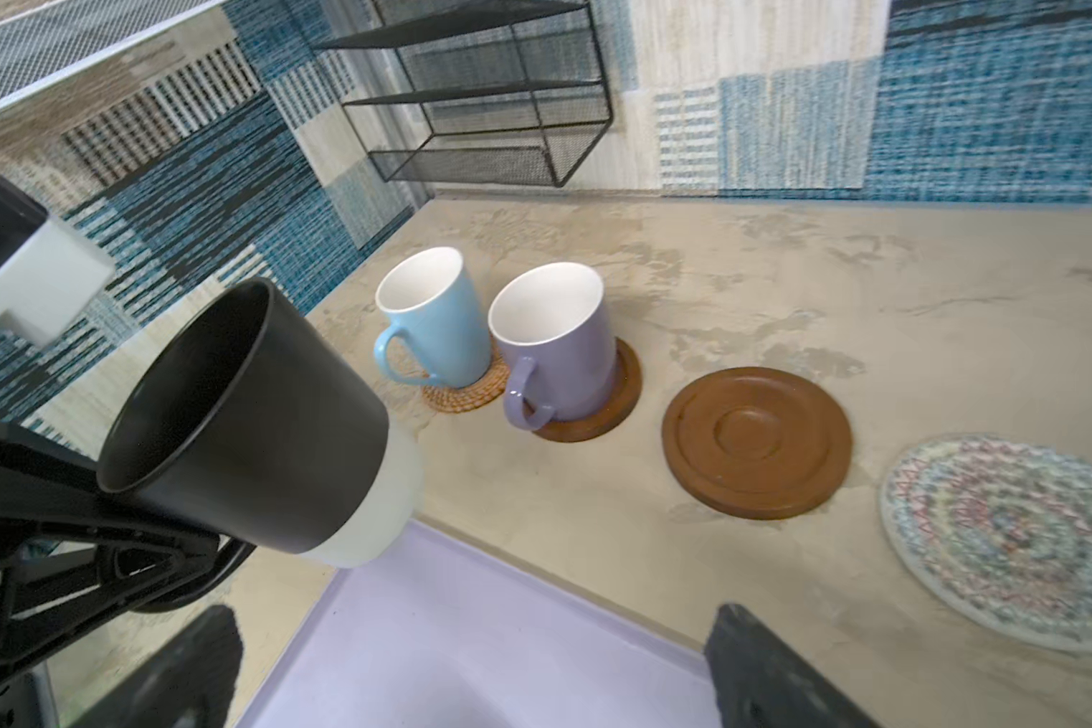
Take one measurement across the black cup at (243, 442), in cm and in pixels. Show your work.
Physical size ≈ 10.6 cm
Endpoints: (158, 357), (334, 533)
Size in pixels = √((334 - 158)² + (533 - 357)²) = 249 px
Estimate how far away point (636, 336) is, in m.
0.433
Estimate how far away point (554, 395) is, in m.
0.359
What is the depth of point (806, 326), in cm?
37.3
